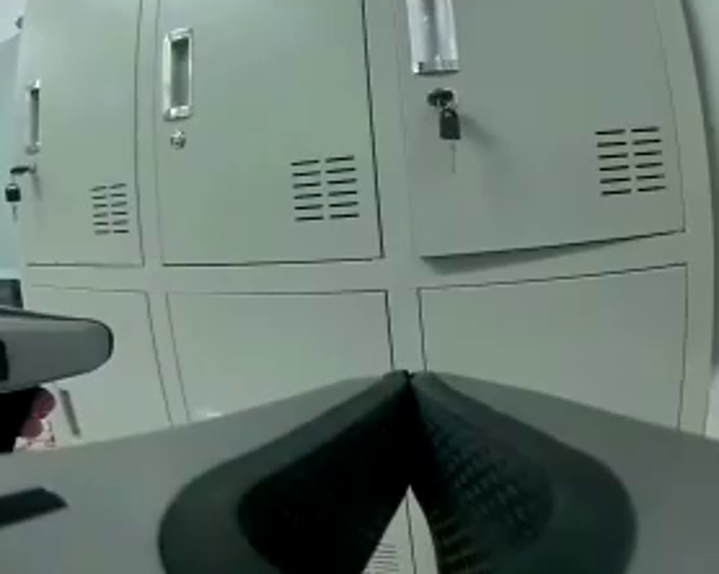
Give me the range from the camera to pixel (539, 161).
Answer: about 31.4 cm
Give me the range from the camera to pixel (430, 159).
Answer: about 33.8 cm
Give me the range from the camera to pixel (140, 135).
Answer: about 41.8 cm
